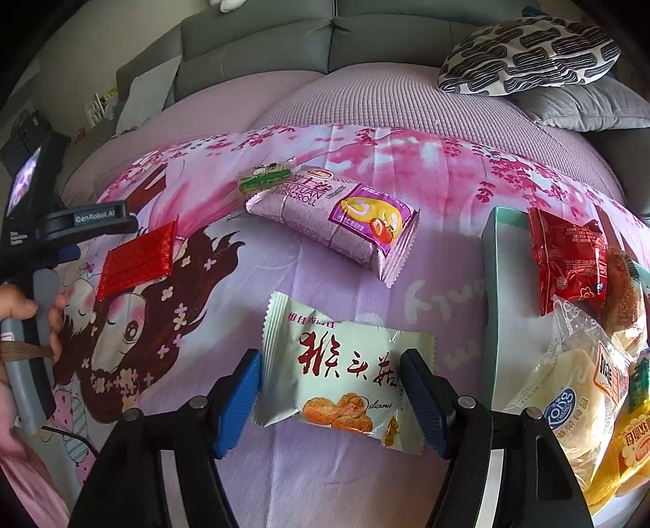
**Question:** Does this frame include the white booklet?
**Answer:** nope

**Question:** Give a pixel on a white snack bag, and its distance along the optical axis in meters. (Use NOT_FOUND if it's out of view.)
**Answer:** <345, 377>, 0.11 meters

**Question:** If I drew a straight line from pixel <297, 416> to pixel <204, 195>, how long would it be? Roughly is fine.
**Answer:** roughly 0.23 meters

